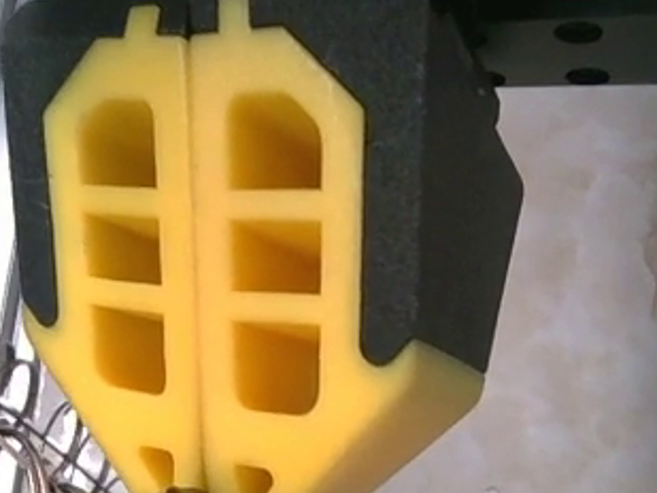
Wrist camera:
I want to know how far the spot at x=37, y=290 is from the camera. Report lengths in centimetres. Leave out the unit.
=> 10.0
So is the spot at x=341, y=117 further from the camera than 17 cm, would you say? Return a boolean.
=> False
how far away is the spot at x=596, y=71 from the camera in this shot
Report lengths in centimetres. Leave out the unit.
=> 12.7
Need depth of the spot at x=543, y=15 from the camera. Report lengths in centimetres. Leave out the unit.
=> 11.5
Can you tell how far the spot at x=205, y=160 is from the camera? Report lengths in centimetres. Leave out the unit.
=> 8.9
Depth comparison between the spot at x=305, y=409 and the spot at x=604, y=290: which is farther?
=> spot at x=604, y=290
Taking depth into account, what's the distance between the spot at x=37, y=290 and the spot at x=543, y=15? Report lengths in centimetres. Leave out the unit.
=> 7.5
